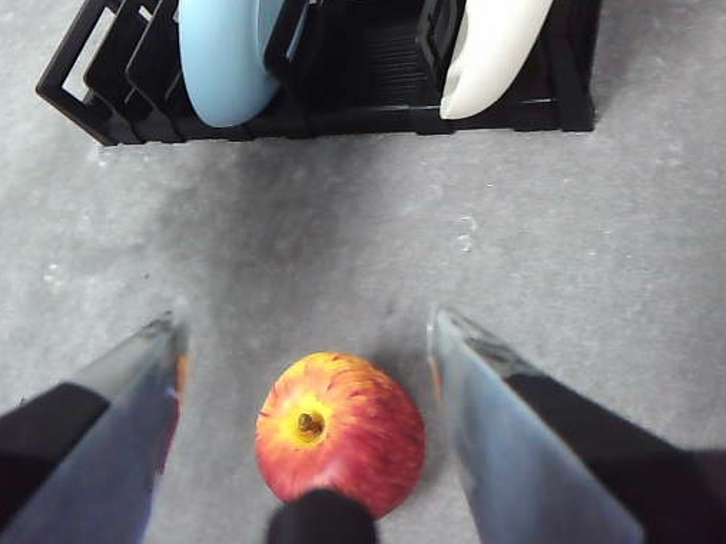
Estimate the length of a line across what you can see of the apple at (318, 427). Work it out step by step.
Actual size ≈ 7.4 cm
Opposite edges: (258, 416), (426, 447)
Apparent size = √((426 − 258)² + (447 − 416)²) = 171 px
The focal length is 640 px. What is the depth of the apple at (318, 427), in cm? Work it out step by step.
Depth = focal length × actual size / apparent size = 640 × 7.4 / 171 = 27.7 cm
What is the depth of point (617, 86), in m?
0.352
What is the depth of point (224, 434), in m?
0.362
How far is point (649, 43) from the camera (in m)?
0.356
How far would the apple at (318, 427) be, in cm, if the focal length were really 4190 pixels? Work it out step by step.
Depth = focal length × actual size / apparent size = 4190 × 7.4 / 171 = 181.3 cm
